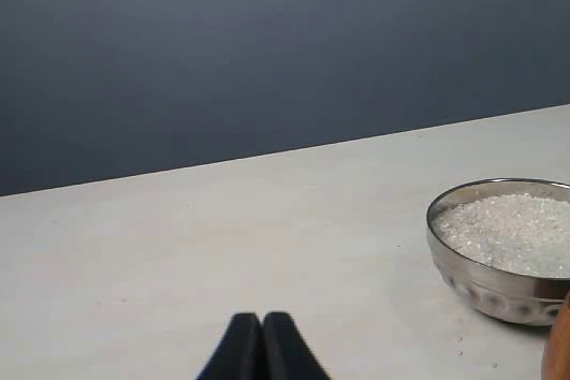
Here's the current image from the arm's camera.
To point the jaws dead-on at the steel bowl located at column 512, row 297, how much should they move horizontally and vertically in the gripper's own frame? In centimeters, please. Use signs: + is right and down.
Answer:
[16.1, 9.7]
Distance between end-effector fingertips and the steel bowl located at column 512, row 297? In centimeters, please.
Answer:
27.2
